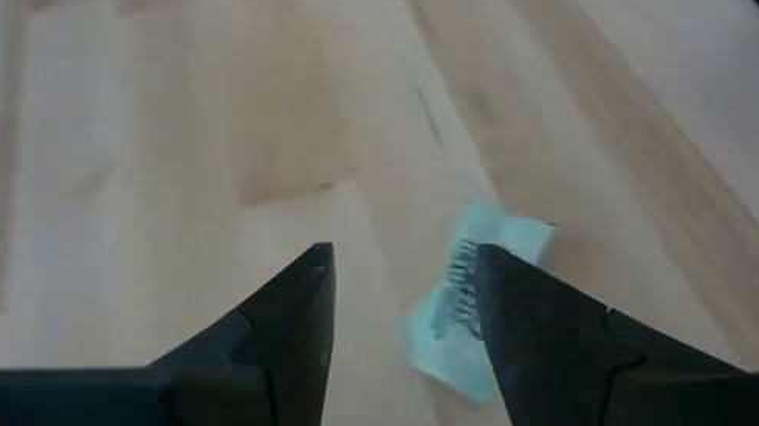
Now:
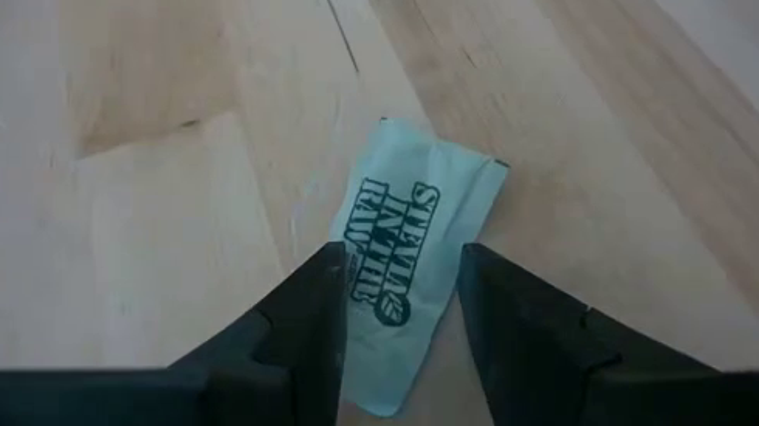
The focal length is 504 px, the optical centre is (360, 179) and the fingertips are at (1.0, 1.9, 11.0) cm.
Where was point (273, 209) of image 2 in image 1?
[390, 256]
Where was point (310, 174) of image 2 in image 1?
[417, 232]
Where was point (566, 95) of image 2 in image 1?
[596, 177]
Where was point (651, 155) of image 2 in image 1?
[657, 225]
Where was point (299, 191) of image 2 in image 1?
[407, 242]
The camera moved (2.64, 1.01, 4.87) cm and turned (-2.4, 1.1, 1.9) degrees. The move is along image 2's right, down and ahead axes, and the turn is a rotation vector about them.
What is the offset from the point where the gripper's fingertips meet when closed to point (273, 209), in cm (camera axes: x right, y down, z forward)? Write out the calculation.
Same point in image 1: (390, 256)
Lens distortion: small
Corrected for the turn = (390, 256) rotated by (2.4, -1.1, -1.9) degrees = (382, 234)
Disparity in x = 382 - 273 = 109 px
Pixels from centre = 382 - 360 = 22 px
Depth = (focal length * move right - pixels from centre * move ahead) / disparity = (504 * 2.64 - 22 * 4.87) / 109 = (1330.56 - 107.14) / 109 = 1223.42 / 109 = 11.2 cm
Right of the camera = (x - centre x) * depth / focal length = (273 - 360) * 11.2 / 504 = -1.9 cm
Down from the camera = (y - centre y) * depth / focal length = (209 - 179) * 11.2 / 504 = 0.7 cm
Offset = (right, down, depth) - fingertips = (-1.9, 0.7, 11.2) - (1.0, 1.9, 11.0) = (-2.9, -1.2, 0.2) cm
Would closing now pinch that exact spot? maybe
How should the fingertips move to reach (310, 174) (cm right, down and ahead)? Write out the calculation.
Same point in image 1: (417, 232)
Lens distortion: small
Corrected for the turn = (417, 232) rotated by (2.4, -1.1, -1.9) degrees = (408, 209)
Disparity in x = 408 - 310 = 98 px
Pixels from centre = 408 - 360 = 48 px
Depth = (focal length * move right - pixels from centre * move ahead) / disparity = (504 * 2.64 - 48 * 4.87) / 98 = (1330.56 - 233.76) / 98 = 1096.8 / 98 = 11.2 cm
Right of the camera = (x - centre x) * depth / focal length = (310 - 360) * 11.2 / 504 = -1.1 cm
Down from the camera = (y - centre y) * depth / focal length = (174 - 179) * 11.2 / 504 = -0.1 cm
Offset = (right, down, depth) - fingertips = (-1.1, -0.1, 11.2) - (1.0, 1.9, 11.0) = (-2.1, -2.0, 0.2) cm
Would closing now pinch that exact spot? no
